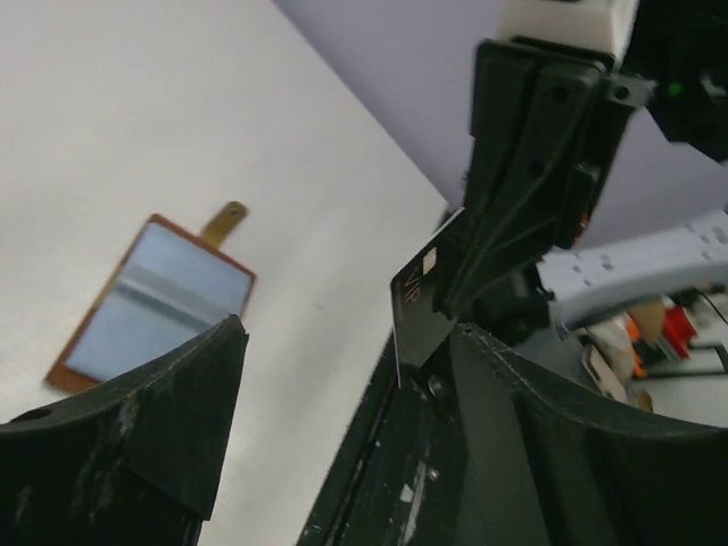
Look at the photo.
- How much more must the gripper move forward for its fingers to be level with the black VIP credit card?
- Roughly 39 millimeters
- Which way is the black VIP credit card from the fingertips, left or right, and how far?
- Right 34 millimeters
